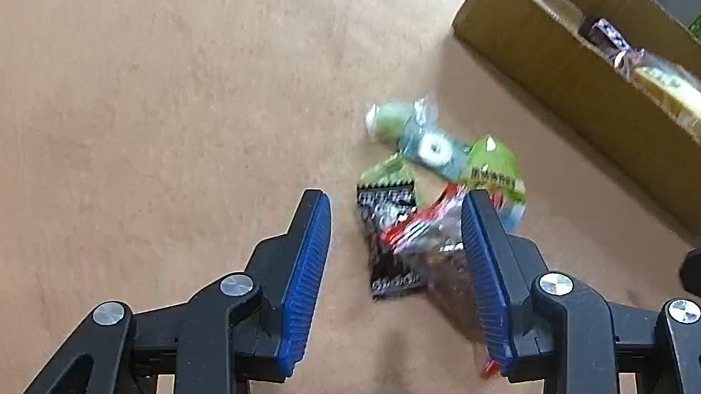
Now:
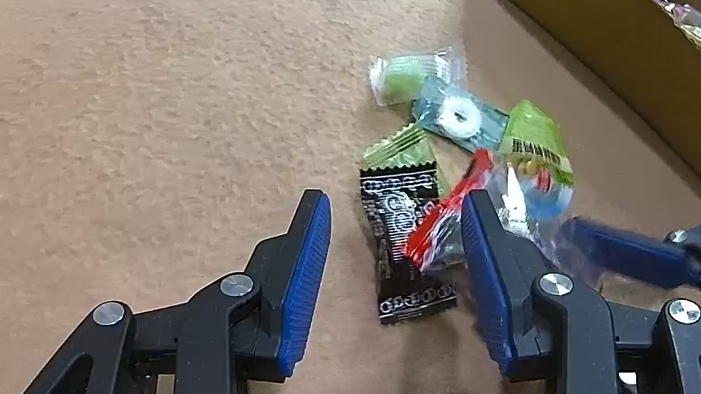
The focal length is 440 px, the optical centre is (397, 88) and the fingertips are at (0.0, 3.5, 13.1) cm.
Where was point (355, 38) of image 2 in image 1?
[355, 89]
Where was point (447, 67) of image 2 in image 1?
[424, 111]
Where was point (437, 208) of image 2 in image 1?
[413, 214]
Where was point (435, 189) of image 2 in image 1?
[413, 201]
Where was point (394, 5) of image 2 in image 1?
[385, 63]
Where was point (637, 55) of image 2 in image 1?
[588, 98]
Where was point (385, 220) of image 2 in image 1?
[375, 222]
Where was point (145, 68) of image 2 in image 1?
[196, 110]
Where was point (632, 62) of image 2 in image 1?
[584, 104]
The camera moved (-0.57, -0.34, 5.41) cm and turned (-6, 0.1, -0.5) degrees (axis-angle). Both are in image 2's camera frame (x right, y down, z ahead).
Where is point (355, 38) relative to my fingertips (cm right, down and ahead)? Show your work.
Same point in image 1: (355, 89)
Lens distortion: small
Without the rotation = (355, 89) rotated by (6, -0.1, 0.5) degrees = (354, 42)
Parallax in y = 42 − 38 = 4 px, too small to triangulate
Depth by eye ≈ 18.2 cm
Right of the camera = (x − centre x) × depth ÷ focal length = (355 − 397) × 18.2 ÷ 440 = -1.7 cm
Down from the camera = (y − centre y) × depth ÷ focal length = (38 − 88) × 18.2 ÷ 440 = -2.1 cm
Offset = (right, down, depth) − fingertips = (-1.7, -2.1, 18.2) − (0.0, 3.5, 13.1) = (-1.7, -5.6, 5.1) cm
Would closing now pinch that exact spot? no
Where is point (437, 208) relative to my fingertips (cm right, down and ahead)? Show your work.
Same point in image 1: (413, 214)
Lens distortion: small
Without the rotation = (413, 214) rotated by (6, -0.1, 0.5) degrees = (411, 166)
Parallax in y = 166 − 208 = -42 px
Pixels from centre = 166 − 88 = 78 px
Depth = (focal length × move down − pixels from centre × move ahead) ÷ parallax = (440 × (-0.34) − 78 × 5.41) ÷ (-42) = (-149.6 − 421.98) ÷ (-42) = -571.58 ÷ (-42) = 13.6 cm
Right of the camera = (x − centre x) × depth ÷ focal length = (437 − 397) × 13.6 ÷ 440 = 1.2 cm
Down from the camera = (y − centre y) × depth ÷ focal length = (208 − 88) × 13.6 ÷ 440 = 3.7 cm
Offset = (right, down, depth) − fingertips = (1.2, 3.7, 13.6) − (0.0, 3.5, 13.1) = (1.2, 0.2, 0.5) cm
Would closing now pinch that exact spot? yes
